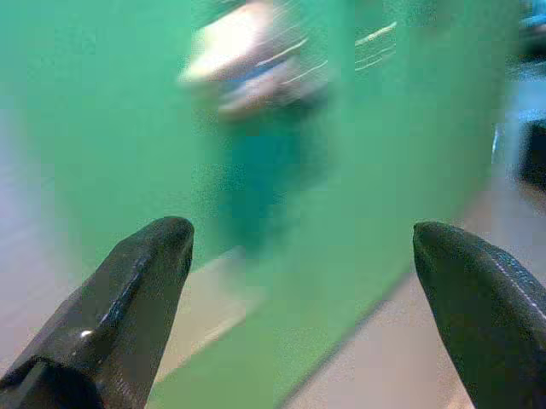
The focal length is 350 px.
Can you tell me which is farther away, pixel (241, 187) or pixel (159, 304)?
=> pixel (241, 187)
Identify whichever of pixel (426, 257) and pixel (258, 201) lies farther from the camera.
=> pixel (258, 201)
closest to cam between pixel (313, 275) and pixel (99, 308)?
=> pixel (99, 308)
